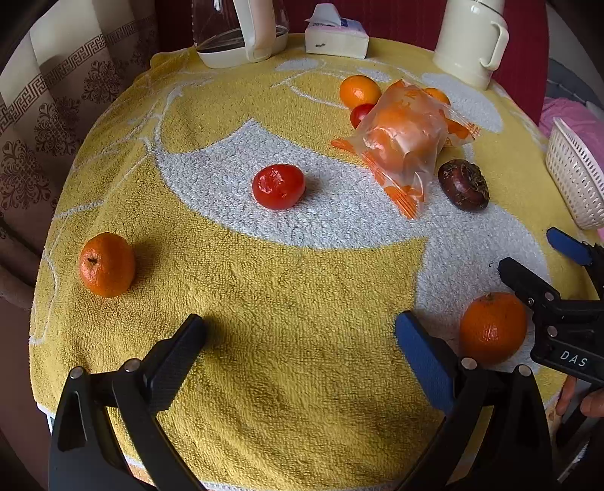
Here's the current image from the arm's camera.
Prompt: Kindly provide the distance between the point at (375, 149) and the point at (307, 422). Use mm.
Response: 154 mm

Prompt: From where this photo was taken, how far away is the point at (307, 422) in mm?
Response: 84 mm

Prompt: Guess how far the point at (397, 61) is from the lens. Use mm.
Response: 255 mm

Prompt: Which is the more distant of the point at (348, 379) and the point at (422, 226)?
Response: the point at (422, 226)

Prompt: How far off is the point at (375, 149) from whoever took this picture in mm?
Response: 130 mm

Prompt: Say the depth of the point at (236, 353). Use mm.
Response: 100 mm

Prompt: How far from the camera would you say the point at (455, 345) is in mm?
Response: 96 mm

